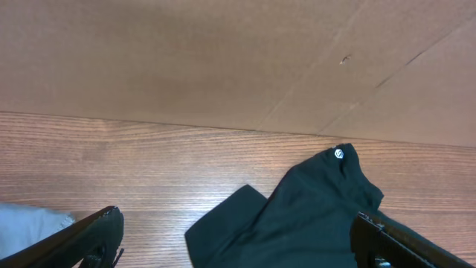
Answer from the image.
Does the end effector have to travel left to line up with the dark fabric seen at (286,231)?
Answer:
Nope
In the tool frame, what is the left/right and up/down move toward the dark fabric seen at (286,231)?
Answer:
Right: 86 mm, down: 278 mm
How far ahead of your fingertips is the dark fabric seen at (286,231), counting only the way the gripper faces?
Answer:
247 mm
